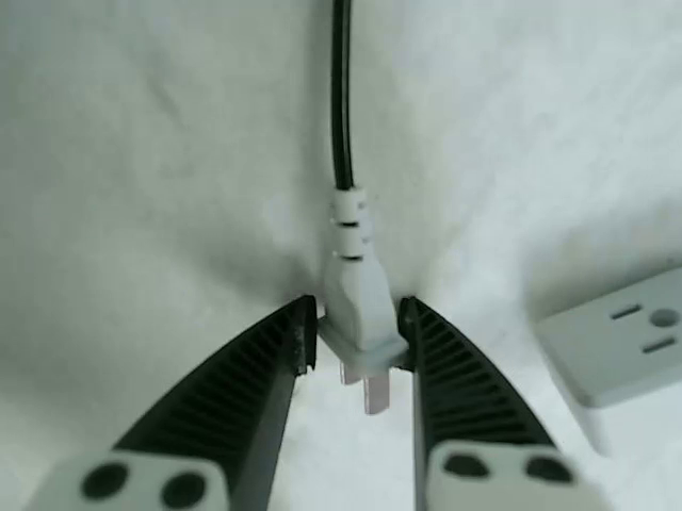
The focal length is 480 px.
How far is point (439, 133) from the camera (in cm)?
10.1
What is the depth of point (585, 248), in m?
0.112
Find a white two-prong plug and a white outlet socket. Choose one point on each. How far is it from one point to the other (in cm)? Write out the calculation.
White two-prong plug: at (360, 310), depth ≈ 11.0 cm
White outlet socket: at (623, 346), depth ≈ 10.2 cm
Gap across the image ≈ 5.5 cm
Depth gap = 11.0 - 10.2 = 0.8 cm
Distance = sqrt(gap across the image^2 + depth gap^2) = sqrt(5.5^2 + 0.8^2) = 5.6 cm
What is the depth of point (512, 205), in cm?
10.8
